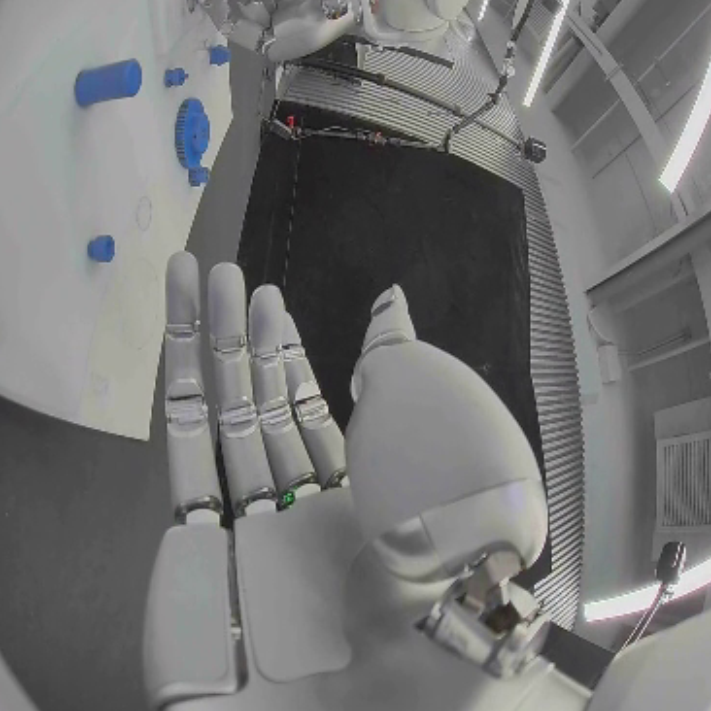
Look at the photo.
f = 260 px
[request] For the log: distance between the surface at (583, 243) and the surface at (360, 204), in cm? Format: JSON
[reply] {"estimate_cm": 200.7}
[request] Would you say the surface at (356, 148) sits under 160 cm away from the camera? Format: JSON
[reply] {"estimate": true}
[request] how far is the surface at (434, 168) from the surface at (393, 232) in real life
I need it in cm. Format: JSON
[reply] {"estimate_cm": 36.3}
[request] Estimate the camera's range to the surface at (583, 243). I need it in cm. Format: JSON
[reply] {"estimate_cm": 158.0}
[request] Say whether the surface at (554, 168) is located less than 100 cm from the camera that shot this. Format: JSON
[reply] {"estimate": false}
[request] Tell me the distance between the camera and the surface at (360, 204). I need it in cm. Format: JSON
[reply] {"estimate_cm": 93.8}
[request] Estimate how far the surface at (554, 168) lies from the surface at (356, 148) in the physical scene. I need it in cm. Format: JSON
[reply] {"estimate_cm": 200.2}
